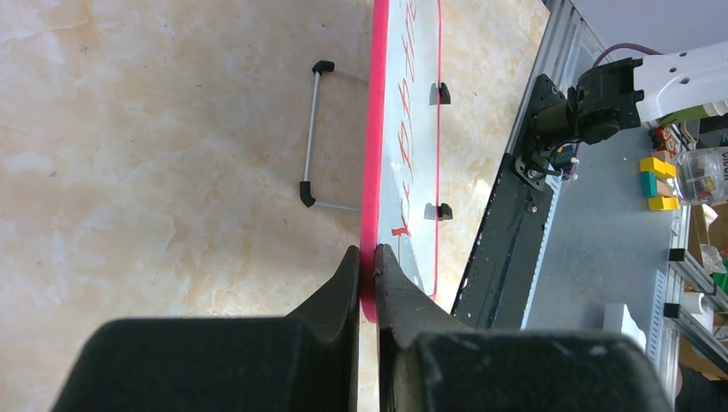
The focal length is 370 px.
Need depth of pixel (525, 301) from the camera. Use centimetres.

~51.6 centimetres.

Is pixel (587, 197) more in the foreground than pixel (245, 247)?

No.

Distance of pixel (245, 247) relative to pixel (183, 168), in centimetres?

~8.5 centimetres.

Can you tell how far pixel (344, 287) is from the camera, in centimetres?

~10.0 centimetres.

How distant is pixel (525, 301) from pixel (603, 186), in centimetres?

~31.9 centimetres.

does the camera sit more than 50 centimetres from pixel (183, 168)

No.

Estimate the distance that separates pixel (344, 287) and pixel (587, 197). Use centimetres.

~67.0 centimetres.

